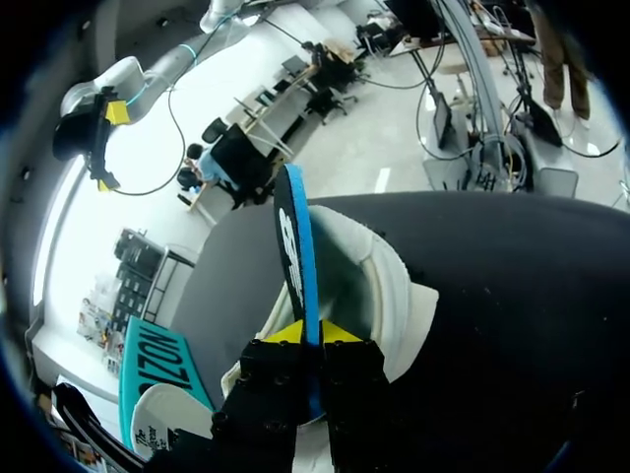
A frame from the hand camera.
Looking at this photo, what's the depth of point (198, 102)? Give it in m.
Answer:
Around 2.24 metres.
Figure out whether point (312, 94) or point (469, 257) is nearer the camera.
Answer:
point (469, 257)
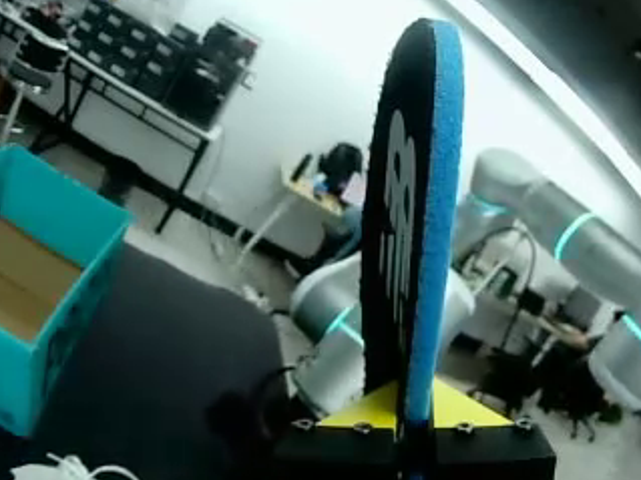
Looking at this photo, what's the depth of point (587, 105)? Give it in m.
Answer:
Around 2.79 metres.
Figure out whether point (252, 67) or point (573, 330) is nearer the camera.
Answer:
point (252, 67)
